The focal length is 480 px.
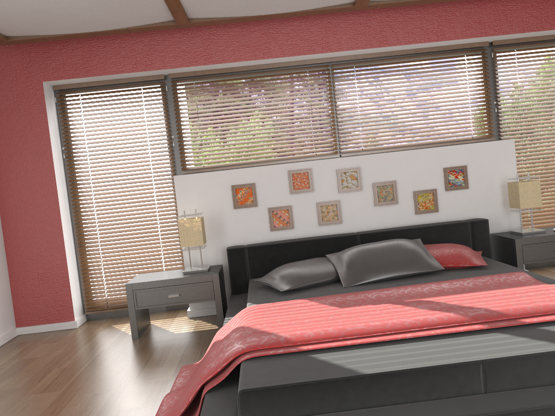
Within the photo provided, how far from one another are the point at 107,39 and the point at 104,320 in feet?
7.95

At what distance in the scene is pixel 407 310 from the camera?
2.37 meters

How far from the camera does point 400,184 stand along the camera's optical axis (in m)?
4.07

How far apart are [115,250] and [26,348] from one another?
3.42ft

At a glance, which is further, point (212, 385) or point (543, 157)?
point (543, 157)

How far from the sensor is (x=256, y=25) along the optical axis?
13.3ft

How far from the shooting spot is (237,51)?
13.3ft

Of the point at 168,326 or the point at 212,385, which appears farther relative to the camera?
the point at 168,326

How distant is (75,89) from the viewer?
4229mm

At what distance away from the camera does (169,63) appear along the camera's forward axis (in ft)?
13.3

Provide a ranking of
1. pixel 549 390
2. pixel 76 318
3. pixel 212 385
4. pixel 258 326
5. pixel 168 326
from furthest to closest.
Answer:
1. pixel 76 318
2. pixel 168 326
3. pixel 258 326
4. pixel 212 385
5. pixel 549 390

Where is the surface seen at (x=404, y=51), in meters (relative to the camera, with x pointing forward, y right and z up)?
(4.27, 1.12, 1.39)

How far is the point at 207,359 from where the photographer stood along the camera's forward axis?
7.68 feet

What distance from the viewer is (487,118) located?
4.40 meters

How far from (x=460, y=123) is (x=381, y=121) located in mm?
710

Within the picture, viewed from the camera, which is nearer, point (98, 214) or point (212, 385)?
point (212, 385)

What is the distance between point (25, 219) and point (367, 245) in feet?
9.36

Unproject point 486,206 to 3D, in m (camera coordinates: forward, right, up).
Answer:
(4.11, 1.79, 0.02)

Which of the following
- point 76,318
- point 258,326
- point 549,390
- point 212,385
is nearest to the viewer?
point 549,390

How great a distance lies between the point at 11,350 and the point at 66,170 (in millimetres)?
1527

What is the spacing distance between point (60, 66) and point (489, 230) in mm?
3883

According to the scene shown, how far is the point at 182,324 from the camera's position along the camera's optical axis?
3877 millimetres

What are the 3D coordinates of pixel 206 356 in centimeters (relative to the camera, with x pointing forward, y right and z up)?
(242, -36, -75)
